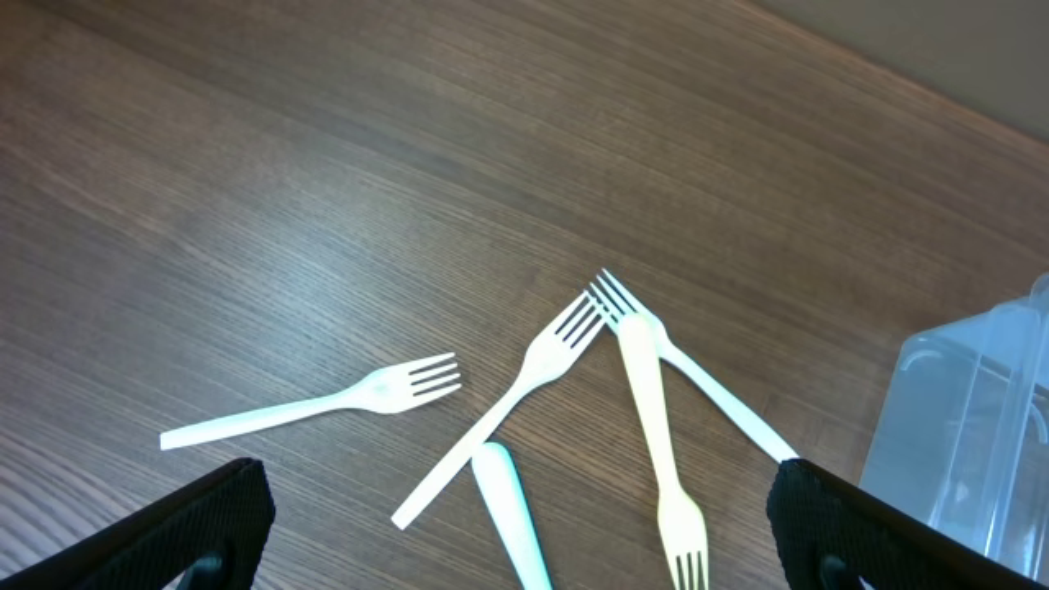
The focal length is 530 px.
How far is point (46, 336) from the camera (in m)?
0.301
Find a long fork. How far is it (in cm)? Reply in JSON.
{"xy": [563, 341], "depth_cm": 32.7}
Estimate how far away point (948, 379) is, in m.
0.298
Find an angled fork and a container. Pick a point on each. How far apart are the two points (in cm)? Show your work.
Angled fork: at (402, 385), depth ≈ 30.9 cm
Container: at (956, 467), depth ≈ 26.1 cm
Gap in the image plane ≈ 28.8 cm
Depth gap = 30.9 - 26.1 = 4.8 cm
Straight-line distance = √(gap in the image plane² + depth gap²) = √(28.8² + 4.8²) = 29.2 cm
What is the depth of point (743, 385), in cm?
33.3
